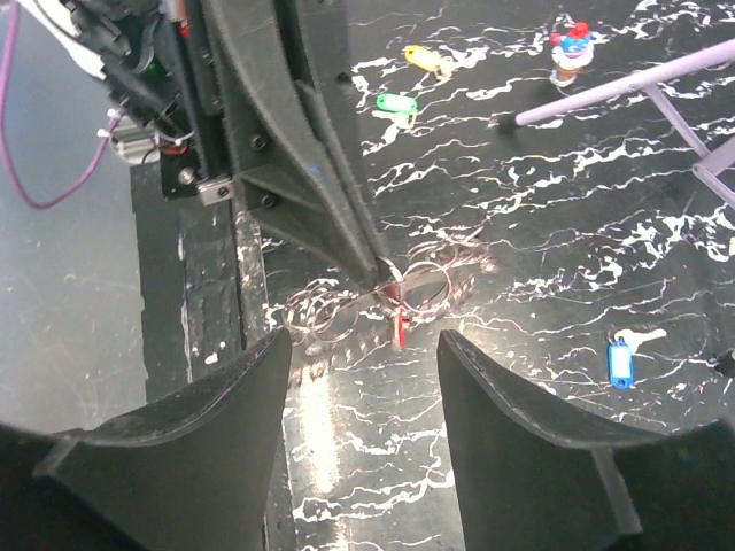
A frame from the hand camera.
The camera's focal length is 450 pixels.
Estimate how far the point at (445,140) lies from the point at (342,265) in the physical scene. 15.5 inches
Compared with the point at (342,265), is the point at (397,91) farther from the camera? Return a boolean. true
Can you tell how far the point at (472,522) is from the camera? 4.1 inches
